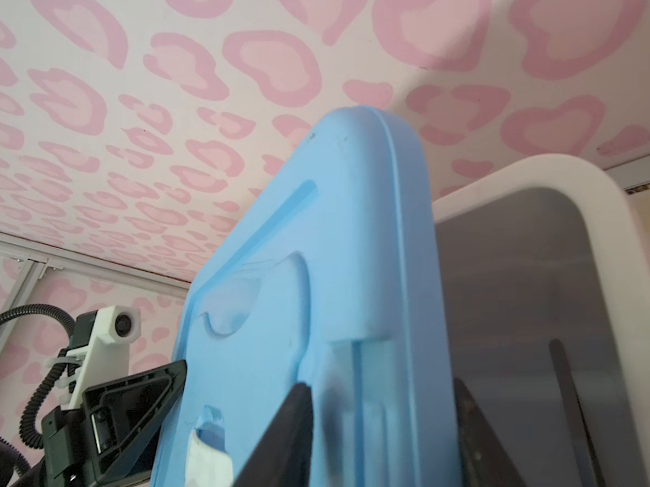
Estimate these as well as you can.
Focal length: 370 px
How far is the lid displaced sideways from the gripper fingers in metres?
left by 0.003 m
Up or down in my own frame, to aim at the lid?
up
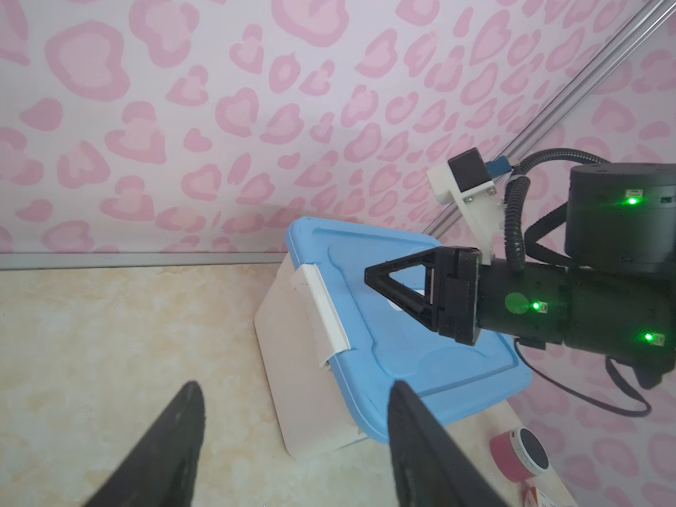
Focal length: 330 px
How far is the blue lid displaced sideways from the gripper fingers in metres?
right by 0.195 m
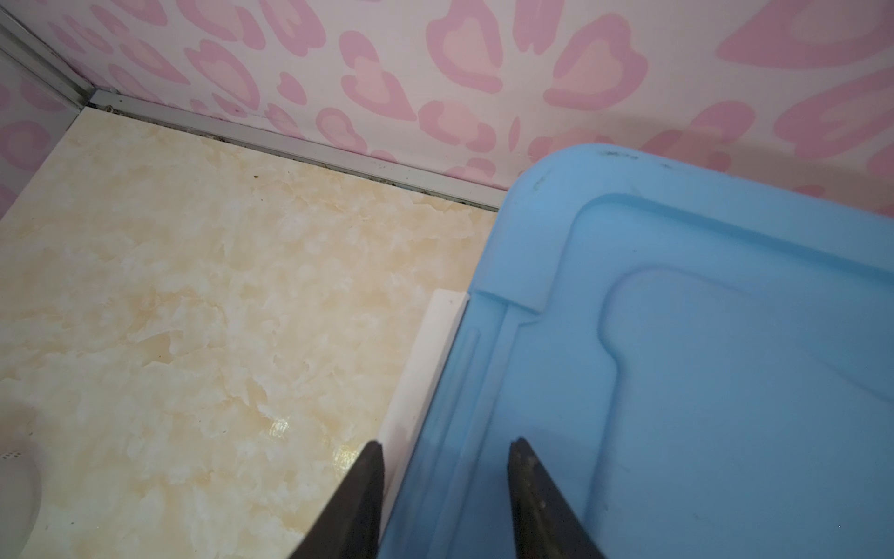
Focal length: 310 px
How far is the blue lid displaced sideways from the gripper fingers in metres?
right by 0.077 m
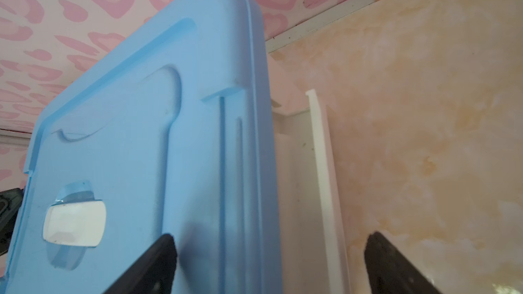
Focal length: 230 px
How far is the blue lid displaced sideways from the gripper fingers in metres?
left by 0.060 m
